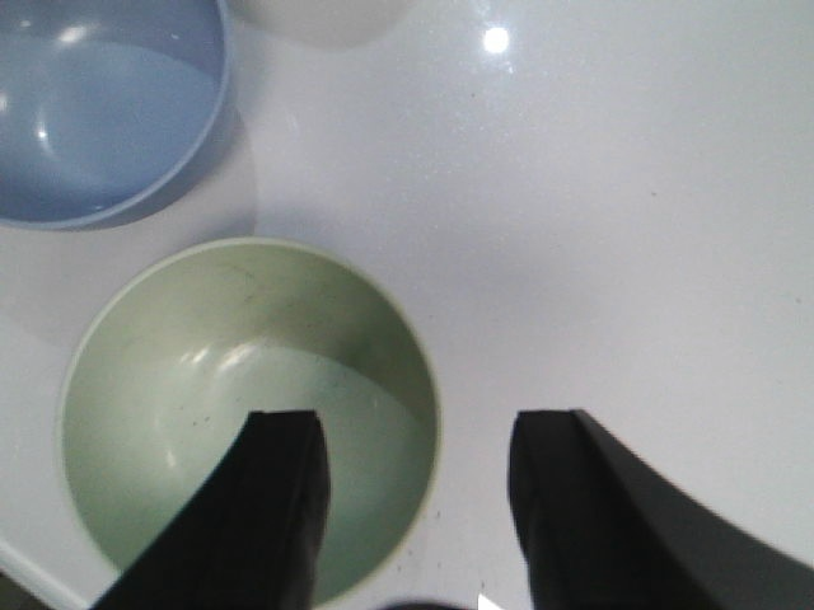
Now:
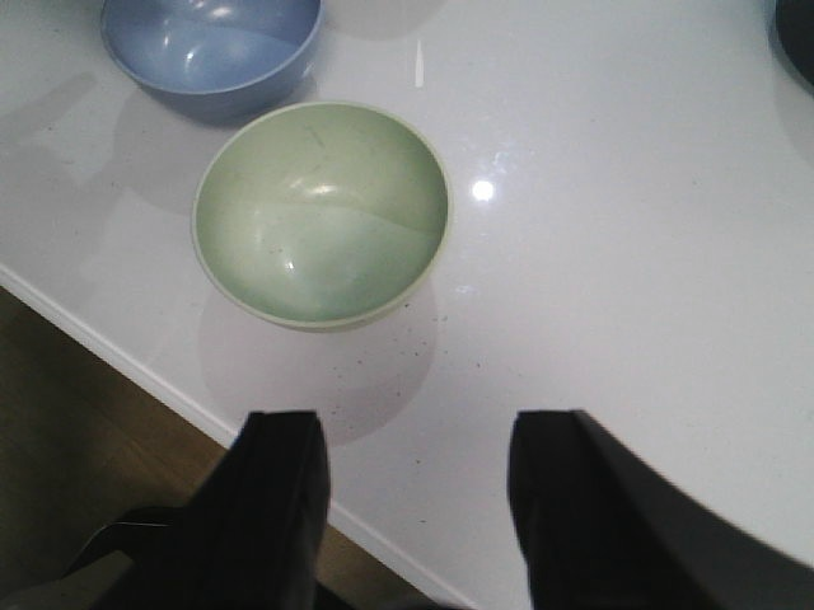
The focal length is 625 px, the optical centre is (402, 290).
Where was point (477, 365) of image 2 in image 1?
[479, 569]
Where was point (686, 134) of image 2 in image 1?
[778, 201]
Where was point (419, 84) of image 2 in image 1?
[395, 123]
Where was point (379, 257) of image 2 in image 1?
[344, 424]
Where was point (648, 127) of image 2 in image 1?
[724, 191]
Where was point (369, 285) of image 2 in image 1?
hidden
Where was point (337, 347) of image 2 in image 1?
hidden
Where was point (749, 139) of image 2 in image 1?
out of view
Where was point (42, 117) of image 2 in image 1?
out of view
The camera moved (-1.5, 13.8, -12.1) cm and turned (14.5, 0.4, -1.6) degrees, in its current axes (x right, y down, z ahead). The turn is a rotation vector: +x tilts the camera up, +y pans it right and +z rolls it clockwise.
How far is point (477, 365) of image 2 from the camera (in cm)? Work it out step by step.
In image 1: (479, 569)
Lens distortion: small
Without the rotation = (479, 569) rotated by (-14.5, -0.4, 1.6) degrees = (476, 790)
Disparity in y = 790 - 365 = 425 px
Pixels from centre = 790 - 290 = 500 px
Depth = (focal length · move down - pixels from centre · move ahead) / disparity = (625 · 13.8 - 500 · (-12.1)) / 425 = (8625 - (-6050)) / 425 = 14675 / 425 = 34.5 cm
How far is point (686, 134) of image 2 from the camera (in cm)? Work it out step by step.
In image 1: (778, 201)
Lens distortion: small
Without the rotation = (778, 201) rotated by (-14.5, -0.4, 1.6) degrees = (772, 371)
Disparity in y = 371 - 134 = 237 px
Pixels from centre = 371 - 290 = 81 px
Depth = (focal length · move down - pixels from centre · move ahead) / disparity = (625 · 13.8 - 81 · (-12.1)) / 237 = (8625 - (-980.1)) / 237 = 9605.1 / 237 = 40.5 cm
